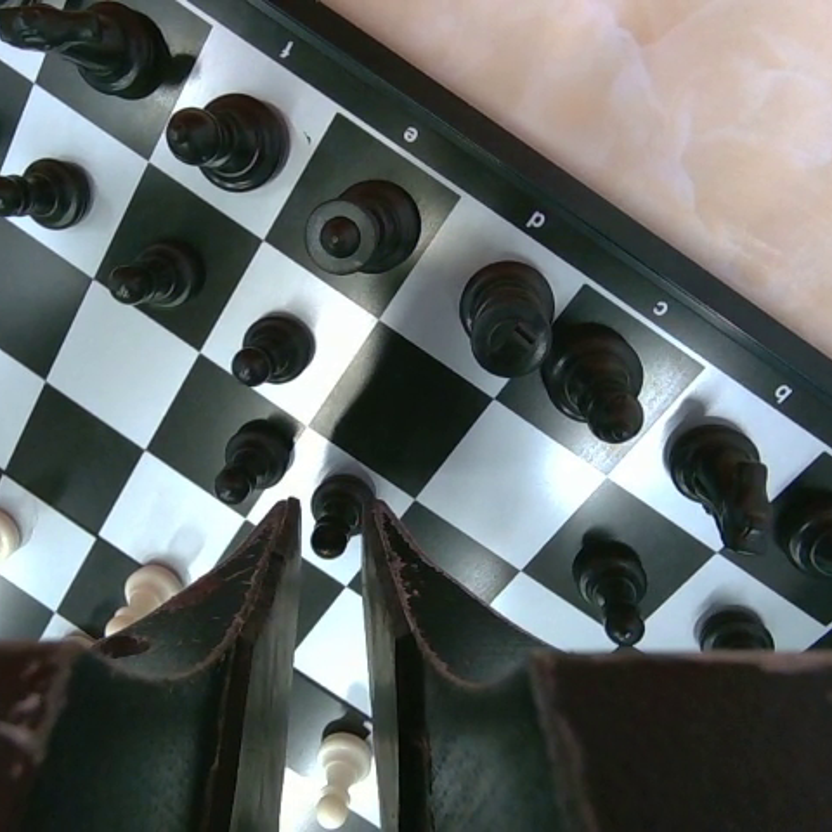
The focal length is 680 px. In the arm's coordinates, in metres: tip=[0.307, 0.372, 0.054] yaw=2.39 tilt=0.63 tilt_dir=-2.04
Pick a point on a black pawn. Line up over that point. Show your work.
Black pawn: at (340, 503)
Going straight down, the gripper lands at: (331, 513)
Offset right in the image ~ 0.001 m
Offset up in the image ~ -0.001 m
Image right, in the arm's axes = (cos(yaw), sin(yaw)) = (cos(2.39), sin(2.39)) = (-0.731, 0.683)
Image up, in the arm's axes = (-sin(yaw), cos(yaw)) = (-0.683, -0.731)
Move = offset right * image right + offset up * image up = 0.001 * (-0.731, 0.683) + (-0.001) * (-0.683, -0.731) = (0.000, 0.001) m
Target = tip + move = (0.307, 0.372) + (0.000, 0.001) = (0.307, 0.373) m
Length of the move = sqrt(0.000**2 + 0.001**2) = 0.001 m
Lined up to begin with (within 0.02 m)? 0.001 < 0.02, so yes
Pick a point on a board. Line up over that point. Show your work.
Board: at (383, 408)
Going straight down, the gripper lands at: (331, 513)
Offset right in the image ~ 0.008 m
Offset up in the image ~ 0.020 m
Image right, in the arm's axes = (cos(yaw), sin(yaw)) = (cos(2.39), sin(2.39)) = (-0.731, 0.683)
Image up, in the arm's axes = (-sin(yaw), cos(yaw)) = (-0.683, -0.731)
Move = offset right * image right + offset up * image up = 0.008 * (-0.731, 0.683) + 0.020 * (-0.683, -0.731) = (-0.020, -0.009) m
Target = tip + move = (0.307, 0.372) + (-0.020, -0.009) = (0.287, 0.363) m
Length of the move = sqrt((-0.020)**2 + (-0.009)**2) = 0.022 m
Lined up to begin with (within 0.02 m)? 0.022 >= 0.02, so no
